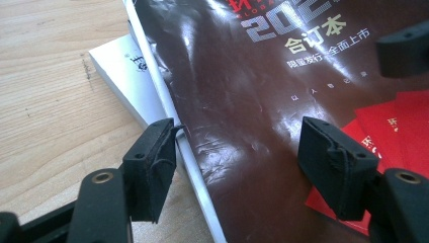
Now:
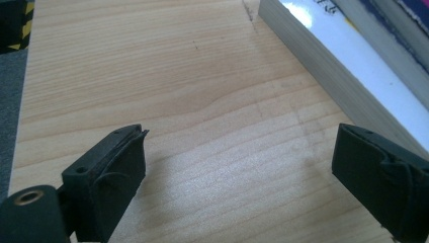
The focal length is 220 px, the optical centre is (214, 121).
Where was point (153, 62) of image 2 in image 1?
out of view
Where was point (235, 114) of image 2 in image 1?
[60, 177]
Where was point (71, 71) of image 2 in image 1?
out of view
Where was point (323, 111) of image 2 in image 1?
hidden
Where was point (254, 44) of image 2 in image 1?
[88, 101]
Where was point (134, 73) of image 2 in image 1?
out of view
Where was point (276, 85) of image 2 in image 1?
[104, 139]
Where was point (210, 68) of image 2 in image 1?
[41, 134]
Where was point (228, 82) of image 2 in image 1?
[57, 145]
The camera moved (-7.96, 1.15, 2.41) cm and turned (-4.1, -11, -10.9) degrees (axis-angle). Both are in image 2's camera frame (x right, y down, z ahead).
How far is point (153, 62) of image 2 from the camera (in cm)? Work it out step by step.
Match in image 1: out of view, so can't triangulate
Depth by eye ≈ 13.8 cm
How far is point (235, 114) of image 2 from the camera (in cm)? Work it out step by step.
Match in image 1: (60, 177)
Lens distortion: small
Without the rotation = (60, 177) rotated by (4.1, 11, 10.9) degrees = (112, 133)
Parallax in x = 112 - 235 = -123 px
Pixels from centre = 112 - 214 = -102 px
Depth = (focal length · move right - pixels from centre · move ahead) / parallax = (220 · (-7.96) - (-102) · 2.41) / (-123) = (-1751.2 - (-245.82)) / (-123) = -1505.38 / (-123) = 12.2 cm
